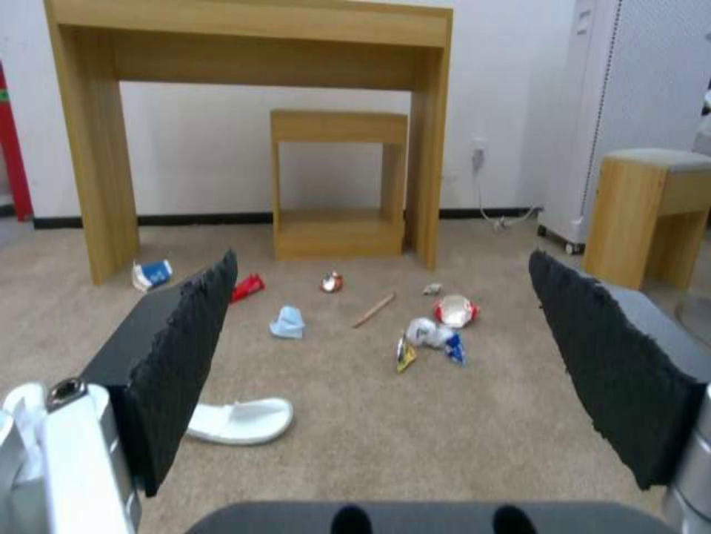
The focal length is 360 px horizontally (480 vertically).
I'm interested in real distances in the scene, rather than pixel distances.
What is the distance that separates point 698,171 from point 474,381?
1.13 metres

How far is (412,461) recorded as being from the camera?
0.73 m

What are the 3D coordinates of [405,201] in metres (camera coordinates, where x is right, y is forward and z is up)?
(0.252, 1.809, 0.249)

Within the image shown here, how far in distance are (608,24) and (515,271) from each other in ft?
2.91

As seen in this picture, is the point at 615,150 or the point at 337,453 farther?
the point at 615,150

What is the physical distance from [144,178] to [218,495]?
5.355 feet

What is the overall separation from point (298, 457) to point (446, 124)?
1754 mm

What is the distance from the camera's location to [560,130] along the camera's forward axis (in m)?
1.79

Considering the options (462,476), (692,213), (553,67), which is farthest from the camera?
(553,67)

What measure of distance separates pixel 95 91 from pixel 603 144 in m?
2.14

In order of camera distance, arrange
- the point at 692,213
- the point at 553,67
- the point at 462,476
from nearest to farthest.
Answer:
the point at 462,476 → the point at 692,213 → the point at 553,67

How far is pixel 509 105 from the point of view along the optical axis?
209.5cm

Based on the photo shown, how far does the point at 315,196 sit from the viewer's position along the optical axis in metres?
2.03

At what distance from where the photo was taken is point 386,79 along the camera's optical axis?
1662 mm

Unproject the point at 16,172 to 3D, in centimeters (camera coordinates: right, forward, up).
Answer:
(-180.1, 185.5, 37.2)

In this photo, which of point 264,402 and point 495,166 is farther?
point 495,166

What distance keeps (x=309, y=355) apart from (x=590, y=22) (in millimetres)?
1682

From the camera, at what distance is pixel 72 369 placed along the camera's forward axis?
93.6cm

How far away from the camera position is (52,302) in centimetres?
121.1

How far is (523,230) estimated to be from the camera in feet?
6.79

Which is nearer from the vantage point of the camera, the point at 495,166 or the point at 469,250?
the point at 469,250

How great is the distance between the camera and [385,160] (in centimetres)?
184.3

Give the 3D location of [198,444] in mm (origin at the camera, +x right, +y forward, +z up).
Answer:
(-337, 751, -287)
